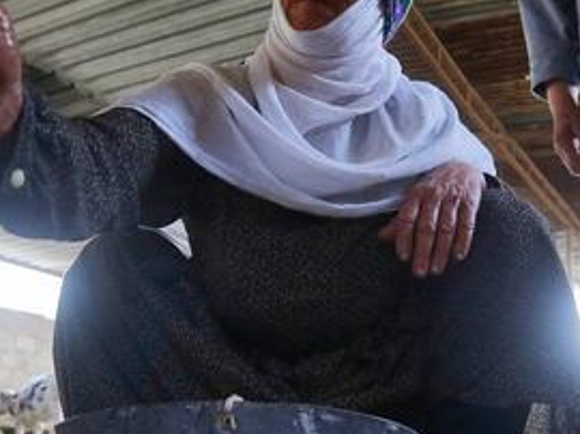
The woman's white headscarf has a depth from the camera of 1.89 meters.
